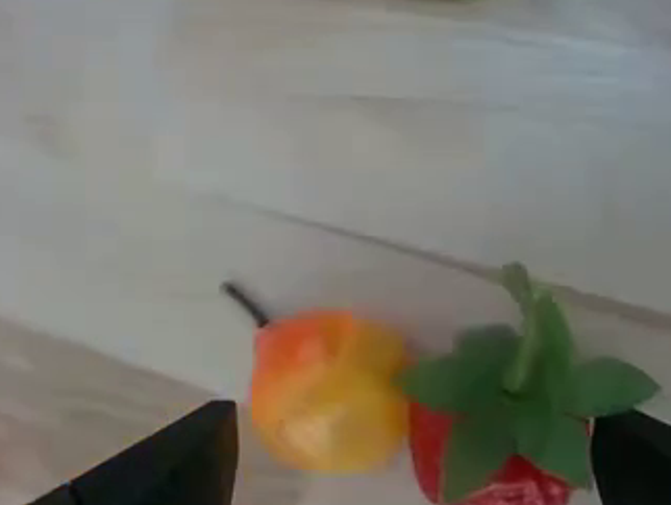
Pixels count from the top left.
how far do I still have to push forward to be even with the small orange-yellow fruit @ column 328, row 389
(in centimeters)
1.5 cm
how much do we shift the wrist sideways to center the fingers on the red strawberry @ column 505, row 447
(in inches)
Right by 0.6 in
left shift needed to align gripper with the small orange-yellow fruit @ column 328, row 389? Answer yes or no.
Yes
